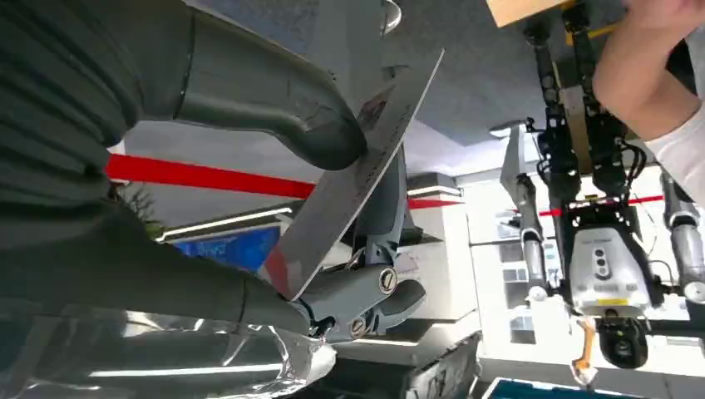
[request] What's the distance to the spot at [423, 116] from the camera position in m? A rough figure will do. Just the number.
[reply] 3.0
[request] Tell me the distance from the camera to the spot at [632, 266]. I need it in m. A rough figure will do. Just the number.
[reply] 1.5
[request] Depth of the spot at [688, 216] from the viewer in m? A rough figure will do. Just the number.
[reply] 1.4
